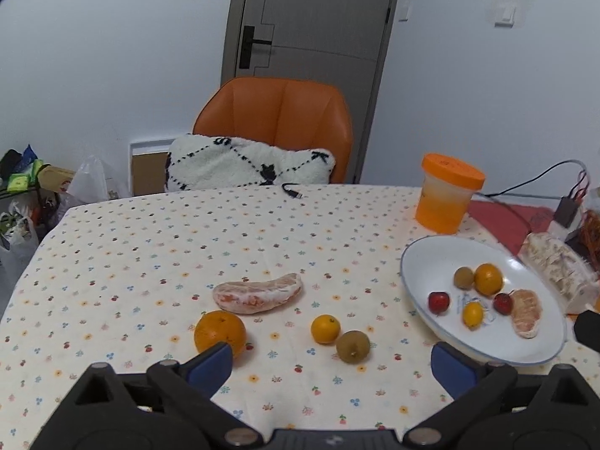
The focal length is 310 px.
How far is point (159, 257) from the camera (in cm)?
31.8
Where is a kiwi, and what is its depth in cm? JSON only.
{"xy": [354, 343], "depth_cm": 24.4}
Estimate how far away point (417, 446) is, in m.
0.057
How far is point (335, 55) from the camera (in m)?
1.393
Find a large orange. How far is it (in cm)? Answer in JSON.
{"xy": [216, 326], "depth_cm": 21.7}
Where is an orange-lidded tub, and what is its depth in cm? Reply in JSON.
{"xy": [452, 182], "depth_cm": 41.2}
